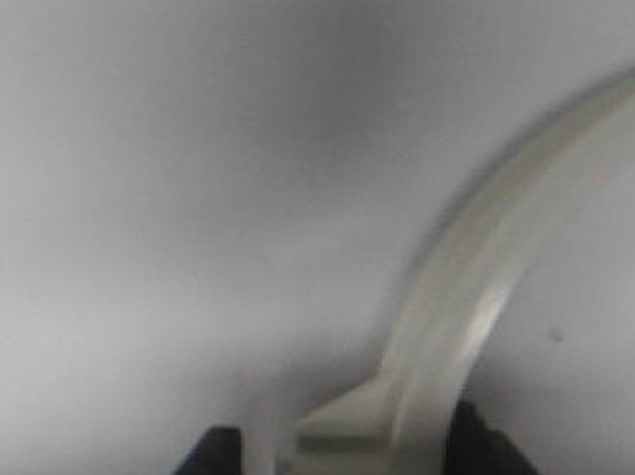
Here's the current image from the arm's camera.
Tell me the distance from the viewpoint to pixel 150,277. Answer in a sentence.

From the viewpoint of this photo, pixel 150,277 is 0.133 metres away.

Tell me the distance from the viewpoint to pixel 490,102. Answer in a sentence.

From the viewpoint of this photo, pixel 490,102 is 0.133 metres away.

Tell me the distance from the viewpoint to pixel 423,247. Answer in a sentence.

From the viewpoint of this photo, pixel 423,247 is 0.134 metres away.

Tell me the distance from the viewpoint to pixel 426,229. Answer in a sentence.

From the viewpoint of this photo, pixel 426,229 is 0.134 metres away.

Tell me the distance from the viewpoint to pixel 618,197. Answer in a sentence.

From the viewpoint of this photo, pixel 618,197 is 0.135 metres away.

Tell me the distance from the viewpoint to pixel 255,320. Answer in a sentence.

From the viewpoint of this photo, pixel 255,320 is 0.134 metres away.

